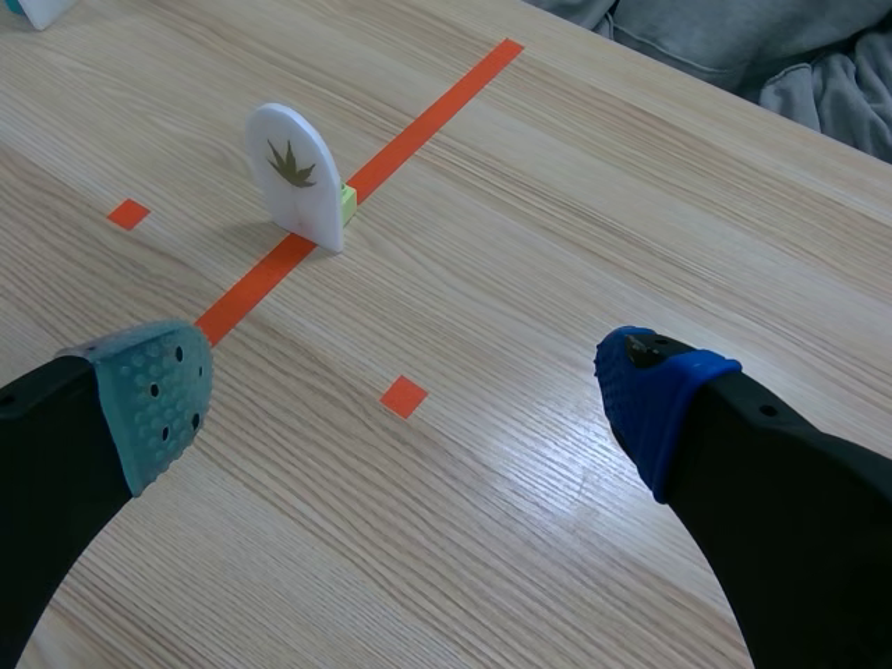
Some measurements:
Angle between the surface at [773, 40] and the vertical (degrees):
6
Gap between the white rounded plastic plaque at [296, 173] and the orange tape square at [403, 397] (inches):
3.7
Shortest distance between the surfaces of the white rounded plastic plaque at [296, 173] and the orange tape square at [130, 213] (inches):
3.1
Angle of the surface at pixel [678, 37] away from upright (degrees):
41
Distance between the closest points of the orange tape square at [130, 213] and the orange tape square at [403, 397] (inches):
7.8
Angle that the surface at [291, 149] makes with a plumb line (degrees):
7
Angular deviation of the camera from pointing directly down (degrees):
29
